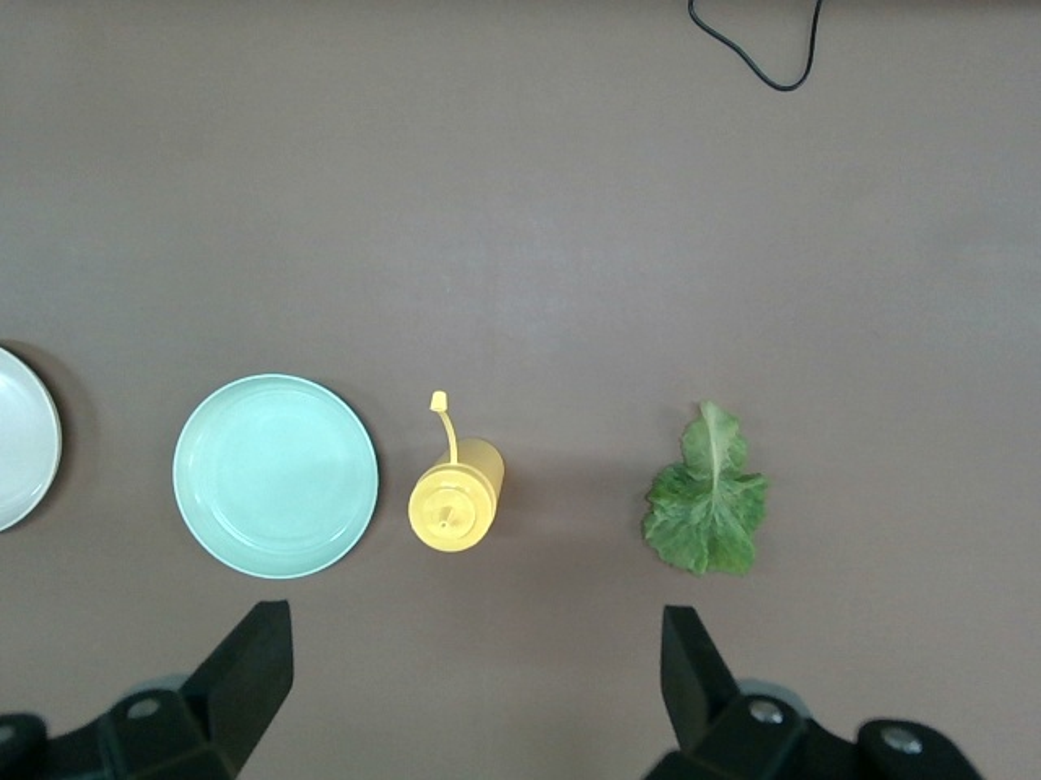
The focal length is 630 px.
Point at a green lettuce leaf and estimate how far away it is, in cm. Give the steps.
Location: (706, 504)
Edges: (689, 573), (727, 413)
Apparent span = √((727 − 689)² + (573 − 413)²) = 164 px
Real span ≈ 16.0 cm
Depth = focal length × real span ÷ apparent span = 630 × 16.0 ÷ 164 = 61.5 cm
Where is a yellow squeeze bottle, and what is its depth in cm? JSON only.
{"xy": [456, 504], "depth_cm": 44.8}
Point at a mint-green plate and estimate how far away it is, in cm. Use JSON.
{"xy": [274, 473], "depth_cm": 61.7}
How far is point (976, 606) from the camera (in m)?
0.621
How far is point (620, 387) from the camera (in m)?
0.615
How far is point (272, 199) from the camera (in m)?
0.610
